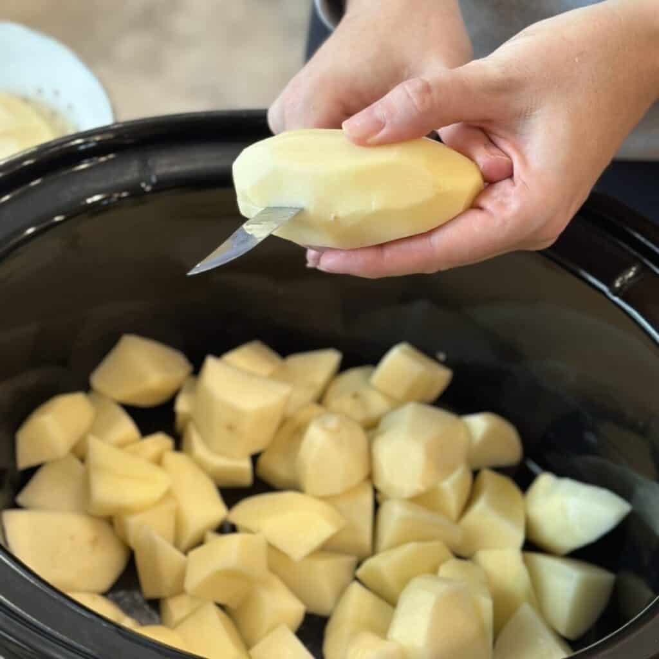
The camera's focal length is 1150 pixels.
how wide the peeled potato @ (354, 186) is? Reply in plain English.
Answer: About 4.5 centimetres.
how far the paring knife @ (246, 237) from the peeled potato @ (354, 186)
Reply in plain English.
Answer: Looks like 5.3 centimetres.
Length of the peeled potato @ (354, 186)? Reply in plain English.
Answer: 10.6 centimetres end to end.
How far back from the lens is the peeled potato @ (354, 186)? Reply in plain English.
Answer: Roughly 49.4 centimetres.
